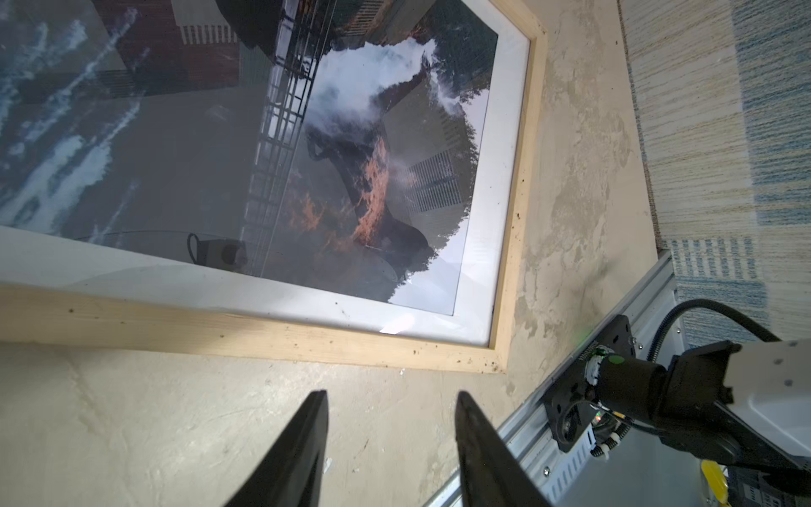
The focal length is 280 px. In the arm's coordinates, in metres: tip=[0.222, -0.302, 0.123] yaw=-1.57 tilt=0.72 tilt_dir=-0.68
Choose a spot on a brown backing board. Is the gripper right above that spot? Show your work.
Brown backing board: at (257, 339)
Where the gripper would land: (307, 339)
Gap right in the picture ≈ -0.030 m
Gap up in the picture ≈ 0.004 m
Picture right, in the arm's axes = (cos(yaw), sin(yaw)) = (cos(-1.57), sin(-1.57)) = (0.001, -1.000)
Picture up, in the arm's axes = (-sin(yaw), cos(yaw)) = (1.000, 0.001)
Move = gap right × picture right + gap up × picture up = -0.030 × (0.001, -1.000) + 0.004 × (1.000, 0.001) = (0.004, 0.030) m
New position = tip + move = (0.222, -0.302) + (0.004, 0.030) = (0.226, -0.272) m
Distance to move = √(0.004² + 0.030²) = 0.030 m
Lined up (within 0.02 m)? 0.030 ≥ 0.02, so no
